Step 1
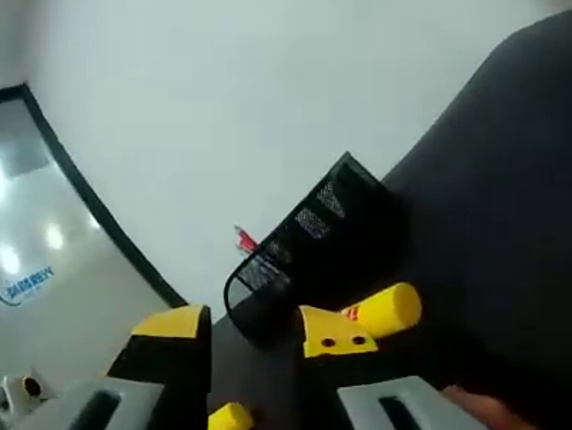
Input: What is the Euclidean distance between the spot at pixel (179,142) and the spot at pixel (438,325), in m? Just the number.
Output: 0.794
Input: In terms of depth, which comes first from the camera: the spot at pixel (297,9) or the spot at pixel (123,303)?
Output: spot at pixel (297,9)
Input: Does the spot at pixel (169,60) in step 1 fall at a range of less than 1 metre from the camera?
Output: yes
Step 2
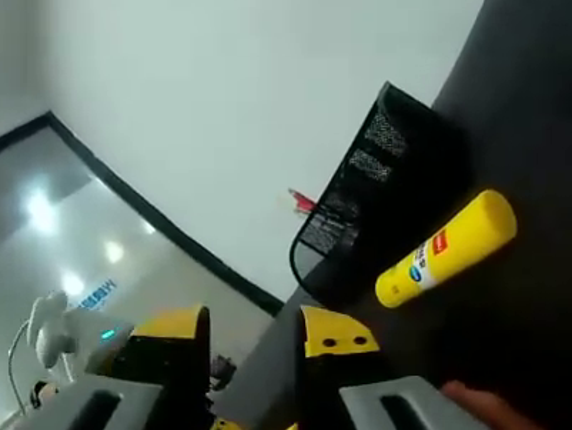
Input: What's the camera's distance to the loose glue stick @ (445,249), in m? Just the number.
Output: 0.147
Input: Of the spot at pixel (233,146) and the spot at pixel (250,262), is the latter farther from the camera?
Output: yes
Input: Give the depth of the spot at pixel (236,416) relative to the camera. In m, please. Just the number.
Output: 0.429
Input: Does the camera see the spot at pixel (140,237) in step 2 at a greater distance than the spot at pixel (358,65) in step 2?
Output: yes
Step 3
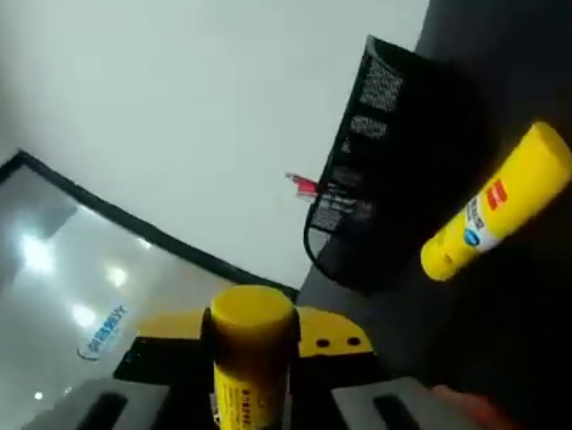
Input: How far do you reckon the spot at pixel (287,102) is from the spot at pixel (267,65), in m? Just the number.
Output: 0.092
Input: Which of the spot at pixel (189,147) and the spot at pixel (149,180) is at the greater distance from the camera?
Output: spot at pixel (149,180)
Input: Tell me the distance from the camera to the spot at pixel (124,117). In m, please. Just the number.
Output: 0.775
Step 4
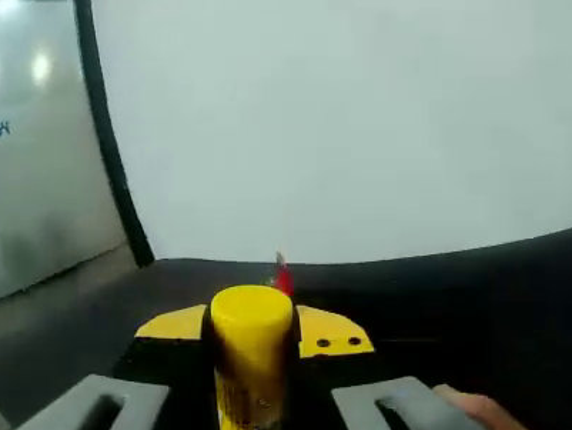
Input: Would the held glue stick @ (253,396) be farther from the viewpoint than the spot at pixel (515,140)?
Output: no
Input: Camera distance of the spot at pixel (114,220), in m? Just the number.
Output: 0.867
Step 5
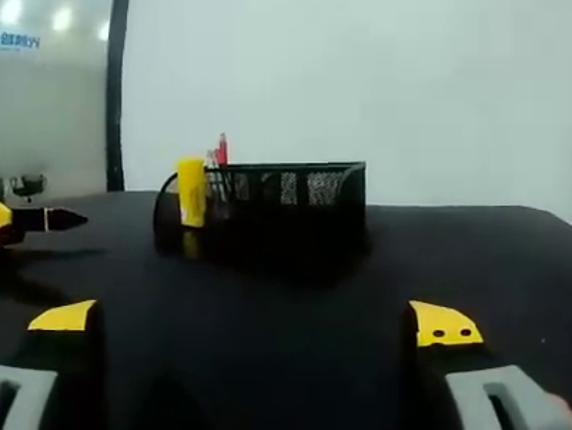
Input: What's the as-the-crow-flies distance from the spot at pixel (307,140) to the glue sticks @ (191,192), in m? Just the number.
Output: 0.361
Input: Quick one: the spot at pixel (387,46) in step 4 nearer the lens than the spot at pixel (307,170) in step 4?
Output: yes
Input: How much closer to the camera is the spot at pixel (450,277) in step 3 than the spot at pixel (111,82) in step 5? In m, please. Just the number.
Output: 0.728
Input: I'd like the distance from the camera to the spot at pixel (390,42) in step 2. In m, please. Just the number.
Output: 0.487
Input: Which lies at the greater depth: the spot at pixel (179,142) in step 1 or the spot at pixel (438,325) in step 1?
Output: spot at pixel (179,142) in step 1
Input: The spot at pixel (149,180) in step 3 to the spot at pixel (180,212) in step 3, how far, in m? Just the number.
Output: 0.152
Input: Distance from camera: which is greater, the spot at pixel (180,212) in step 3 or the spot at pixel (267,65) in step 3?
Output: spot at pixel (180,212) in step 3
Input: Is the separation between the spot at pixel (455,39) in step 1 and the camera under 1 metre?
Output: yes
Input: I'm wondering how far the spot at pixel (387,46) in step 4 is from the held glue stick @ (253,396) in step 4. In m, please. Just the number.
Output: 0.487
